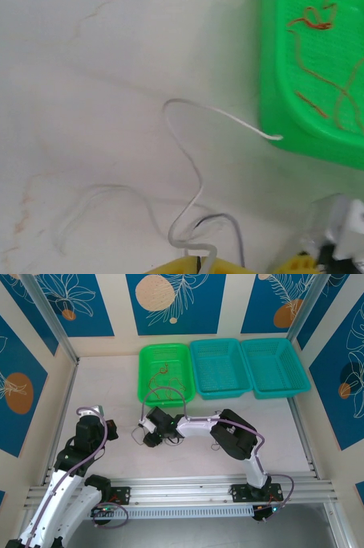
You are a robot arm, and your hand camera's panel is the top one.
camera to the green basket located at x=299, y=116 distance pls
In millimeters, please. 258 millimetres
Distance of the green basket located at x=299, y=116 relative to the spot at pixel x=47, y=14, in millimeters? 282 millimetres
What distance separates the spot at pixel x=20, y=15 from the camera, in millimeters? 340 millimetres
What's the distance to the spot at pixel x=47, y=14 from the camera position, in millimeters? 350 millimetres
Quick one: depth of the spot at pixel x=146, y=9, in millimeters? 393 millimetres
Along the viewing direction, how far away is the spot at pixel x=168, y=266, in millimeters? 82 millimetres
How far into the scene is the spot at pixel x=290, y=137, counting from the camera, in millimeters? 313 millimetres
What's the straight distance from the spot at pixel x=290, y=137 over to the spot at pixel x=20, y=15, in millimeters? 305 millimetres
